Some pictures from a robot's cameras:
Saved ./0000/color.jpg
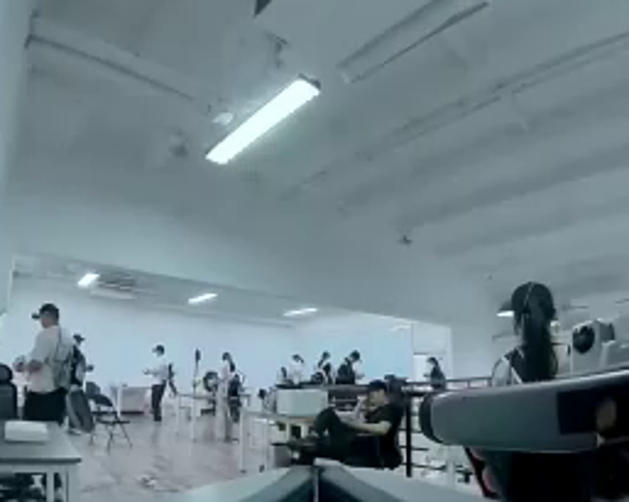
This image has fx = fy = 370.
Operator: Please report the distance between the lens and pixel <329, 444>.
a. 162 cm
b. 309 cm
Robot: b
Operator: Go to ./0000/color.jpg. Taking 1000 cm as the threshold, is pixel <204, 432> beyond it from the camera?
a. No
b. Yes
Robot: a
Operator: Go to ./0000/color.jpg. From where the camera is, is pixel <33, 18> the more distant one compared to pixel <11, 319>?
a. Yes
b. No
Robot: b
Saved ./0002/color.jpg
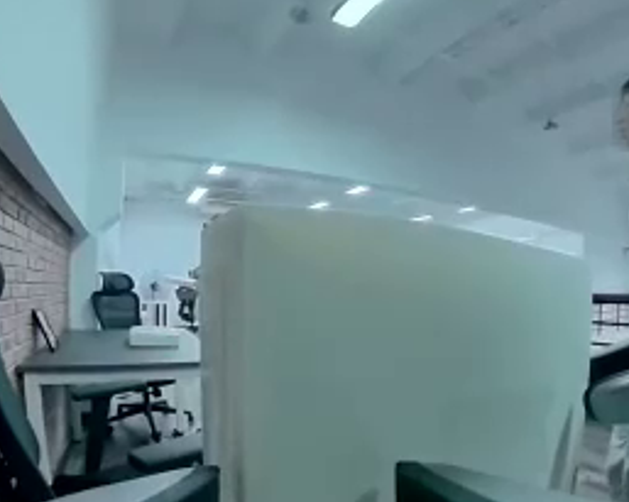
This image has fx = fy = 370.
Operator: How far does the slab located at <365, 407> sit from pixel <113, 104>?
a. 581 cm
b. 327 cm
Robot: b
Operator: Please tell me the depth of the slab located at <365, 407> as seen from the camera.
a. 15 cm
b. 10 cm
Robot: b
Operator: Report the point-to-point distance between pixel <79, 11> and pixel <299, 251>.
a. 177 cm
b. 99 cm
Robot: a
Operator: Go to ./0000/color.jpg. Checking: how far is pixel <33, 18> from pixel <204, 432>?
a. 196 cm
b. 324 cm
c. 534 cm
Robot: c
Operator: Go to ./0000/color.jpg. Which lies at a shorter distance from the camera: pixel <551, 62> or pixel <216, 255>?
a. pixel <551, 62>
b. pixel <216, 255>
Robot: a
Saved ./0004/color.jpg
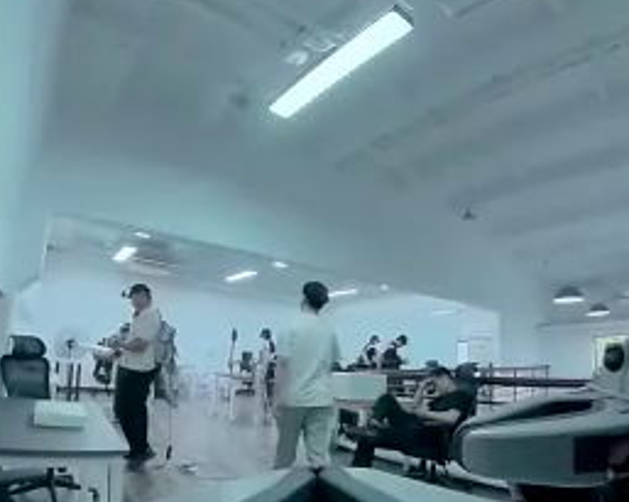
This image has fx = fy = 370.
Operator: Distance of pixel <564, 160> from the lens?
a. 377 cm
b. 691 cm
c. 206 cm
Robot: a
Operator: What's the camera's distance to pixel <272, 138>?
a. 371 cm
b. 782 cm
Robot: a
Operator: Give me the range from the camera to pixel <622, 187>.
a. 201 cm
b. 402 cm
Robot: b
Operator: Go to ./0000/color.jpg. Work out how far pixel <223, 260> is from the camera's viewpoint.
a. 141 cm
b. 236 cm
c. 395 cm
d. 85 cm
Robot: c
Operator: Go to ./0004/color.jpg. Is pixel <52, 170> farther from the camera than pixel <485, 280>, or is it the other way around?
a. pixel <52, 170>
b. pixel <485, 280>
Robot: b
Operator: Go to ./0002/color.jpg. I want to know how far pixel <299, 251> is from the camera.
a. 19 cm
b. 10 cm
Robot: b
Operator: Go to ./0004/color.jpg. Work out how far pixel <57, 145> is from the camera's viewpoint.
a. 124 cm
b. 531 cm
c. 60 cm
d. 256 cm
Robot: d
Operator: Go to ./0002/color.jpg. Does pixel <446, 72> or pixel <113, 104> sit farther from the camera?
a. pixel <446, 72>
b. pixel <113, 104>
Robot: a
